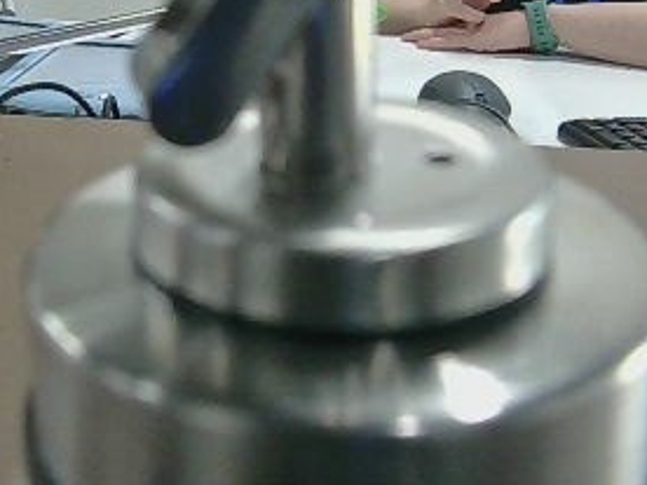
Prompt: Which has more distance from the camera: the point at column 212, row 155 or the point at column 312, row 397?
Response: When the point at column 312, row 397 and the point at column 212, row 155 are compared by camera distance, the farther is the point at column 212, row 155.

Prompt: how far the point at column 432, row 10 from the silver collar at column 350, row 376
Response: The straight-line distance between the point at column 432, row 10 and the silver collar at column 350, row 376 is 113.7 centimeters.

Prompt: Estimate the true distance between the point at column 219, row 183 and the point at column 491, row 97.
Response: The distance of the point at column 219, row 183 from the point at column 491, row 97 is about 86.9 centimeters.

Prompt: In terms of distance to the camera, which is greater: the point at column 198, row 331 or the point at column 491, row 97?
Response: Measured from the camera, the farther of the point at column 198, row 331 and the point at column 491, row 97 is the point at column 491, row 97.

Prompt: Find the difference in distance from the camera, the point at column 432, row 10 versus the point at column 85, row 331.
Response: Along the viewing axis, the point at column 432, row 10 lies beyond the point at column 85, row 331 by 108.4 centimeters.

